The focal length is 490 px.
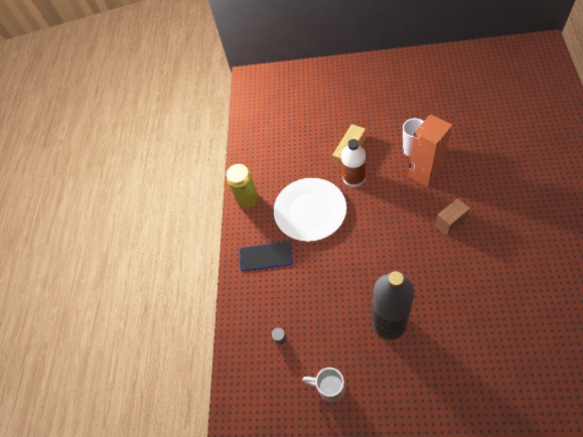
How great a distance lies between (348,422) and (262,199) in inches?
27.12

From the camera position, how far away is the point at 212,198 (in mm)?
2390

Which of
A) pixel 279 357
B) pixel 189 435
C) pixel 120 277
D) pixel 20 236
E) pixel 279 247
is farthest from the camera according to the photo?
pixel 20 236

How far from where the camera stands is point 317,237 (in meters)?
1.42

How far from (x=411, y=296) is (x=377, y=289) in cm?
7.4

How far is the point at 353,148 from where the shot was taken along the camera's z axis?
4.493 ft

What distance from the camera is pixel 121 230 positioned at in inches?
93.36

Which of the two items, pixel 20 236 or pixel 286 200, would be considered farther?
pixel 20 236

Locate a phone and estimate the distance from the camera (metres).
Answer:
[266,256], 1.420 metres

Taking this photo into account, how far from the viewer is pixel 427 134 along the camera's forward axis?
1.31 m

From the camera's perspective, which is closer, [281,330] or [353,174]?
[281,330]

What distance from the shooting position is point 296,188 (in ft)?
4.97

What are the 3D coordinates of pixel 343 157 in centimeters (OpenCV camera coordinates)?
(15.0, -17.5, 141.0)

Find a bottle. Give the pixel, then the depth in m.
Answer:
(353,164), 1.403 m

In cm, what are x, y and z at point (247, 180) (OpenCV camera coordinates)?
(-12.7, -10.9, 140.7)

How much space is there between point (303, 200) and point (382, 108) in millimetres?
433

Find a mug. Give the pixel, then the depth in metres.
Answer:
[328,384], 1.228 metres

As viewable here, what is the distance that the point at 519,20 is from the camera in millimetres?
1674

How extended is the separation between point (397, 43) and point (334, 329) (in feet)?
3.45

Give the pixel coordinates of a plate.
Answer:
(309, 209)

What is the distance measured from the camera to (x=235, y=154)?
1.63 m
